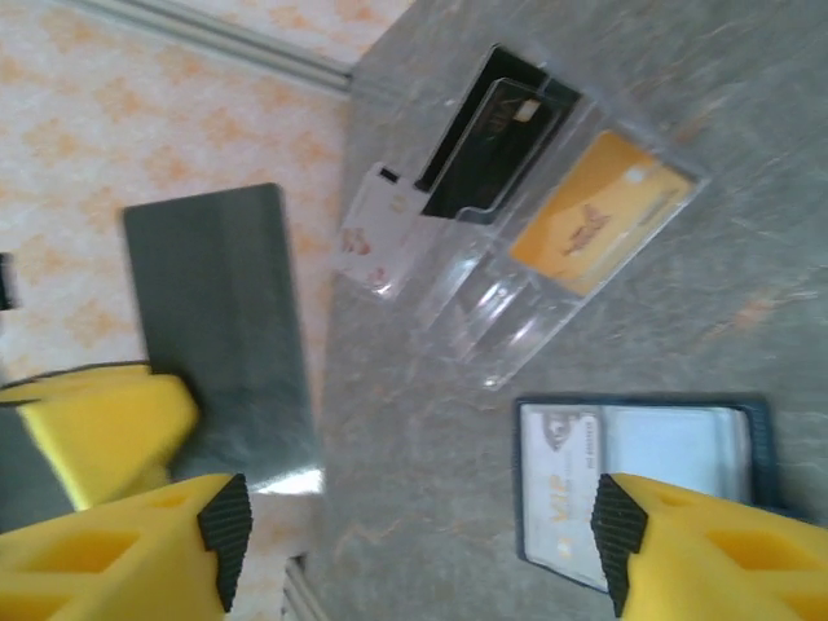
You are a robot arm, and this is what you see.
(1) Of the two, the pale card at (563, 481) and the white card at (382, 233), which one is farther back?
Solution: The white card.
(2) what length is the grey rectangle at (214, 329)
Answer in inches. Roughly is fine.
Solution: 3 in.
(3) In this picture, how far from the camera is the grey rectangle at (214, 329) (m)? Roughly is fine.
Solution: 0.14 m.
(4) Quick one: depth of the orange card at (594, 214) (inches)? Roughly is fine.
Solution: 11 in.
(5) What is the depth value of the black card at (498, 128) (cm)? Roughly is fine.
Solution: 25 cm.
